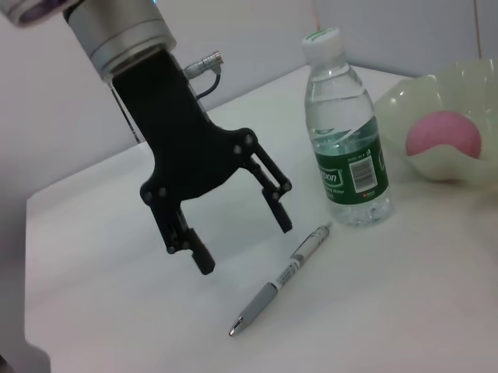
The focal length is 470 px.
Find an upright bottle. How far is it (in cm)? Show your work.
Position in the image: (347, 148)
Opposite edges: (318, 32), (366, 224)
Size in pixels = sqrt((366 - 318)**2 + (224 - 32)**2) = 198 px
Real size ~ 18.1 cm
Depth = focal length * real size / size in pixels = 470 * 18.1 / 198 = 43.0 cm
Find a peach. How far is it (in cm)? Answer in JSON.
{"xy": [441, 134], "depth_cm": 44.5}
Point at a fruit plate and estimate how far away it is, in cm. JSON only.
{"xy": [472, 172], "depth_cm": 42.0}
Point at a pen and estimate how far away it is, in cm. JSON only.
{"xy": [282, 277], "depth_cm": 41.1}
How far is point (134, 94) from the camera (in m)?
0.312
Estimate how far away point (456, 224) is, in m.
0.414
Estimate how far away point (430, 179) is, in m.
0.473
